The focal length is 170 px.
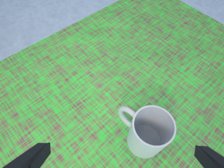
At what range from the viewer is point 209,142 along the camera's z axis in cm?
35.1

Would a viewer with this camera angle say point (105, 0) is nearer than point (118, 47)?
No

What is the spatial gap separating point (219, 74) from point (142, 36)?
0.249m

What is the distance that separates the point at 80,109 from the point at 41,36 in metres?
1.516

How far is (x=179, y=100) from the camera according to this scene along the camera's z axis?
40.8cm

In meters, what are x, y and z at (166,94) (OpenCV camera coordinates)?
(0.137, 0.026, 0.417)

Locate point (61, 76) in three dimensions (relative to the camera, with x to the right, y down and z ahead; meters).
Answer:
(-0.130, -0.019, 0.442)

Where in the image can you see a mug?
[148, 130]

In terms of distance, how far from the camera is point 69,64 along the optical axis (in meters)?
0.465

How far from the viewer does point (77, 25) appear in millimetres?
554

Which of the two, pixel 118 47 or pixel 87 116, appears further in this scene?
pixel 118 47

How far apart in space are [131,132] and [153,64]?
243 mm

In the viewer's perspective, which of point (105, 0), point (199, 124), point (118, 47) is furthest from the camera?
point (105, 0)

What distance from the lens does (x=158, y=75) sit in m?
0.450

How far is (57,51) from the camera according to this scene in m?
0.490

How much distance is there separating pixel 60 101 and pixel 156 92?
0.235m

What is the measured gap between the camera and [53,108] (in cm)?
39.2

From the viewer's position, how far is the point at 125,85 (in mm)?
430
